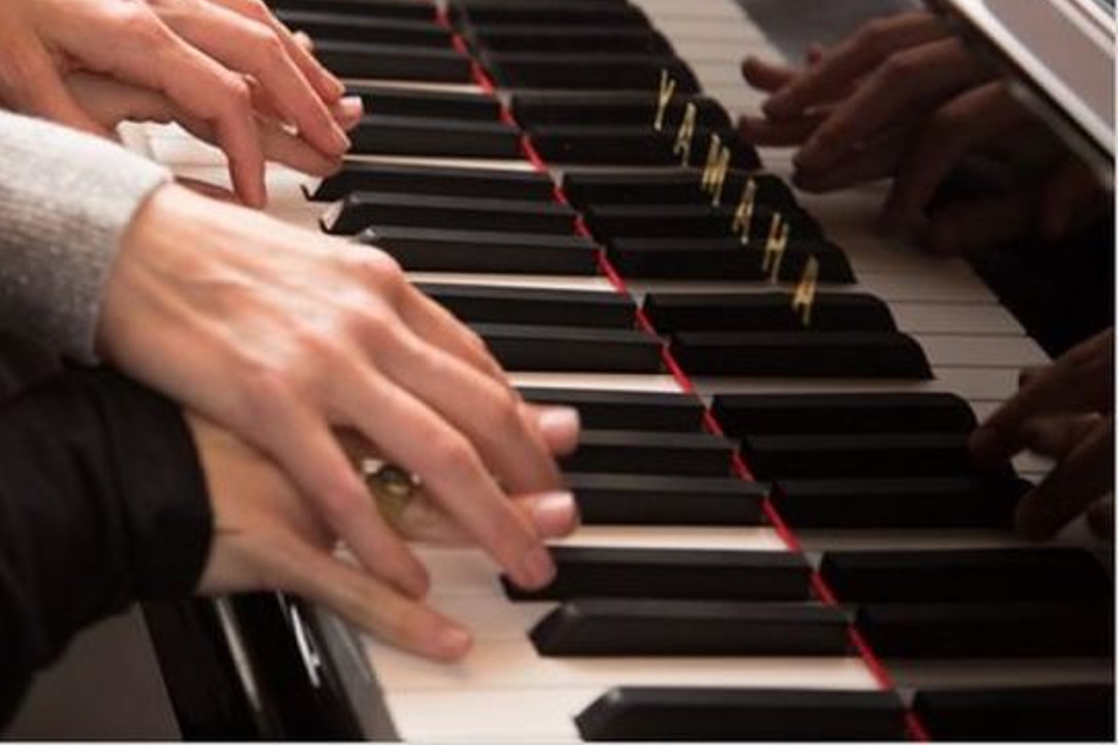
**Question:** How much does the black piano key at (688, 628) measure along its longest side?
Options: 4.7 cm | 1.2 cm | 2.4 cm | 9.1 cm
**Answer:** 9.1 cm

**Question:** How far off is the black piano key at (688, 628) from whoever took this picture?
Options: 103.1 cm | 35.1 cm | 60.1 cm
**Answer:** 103.1 cm

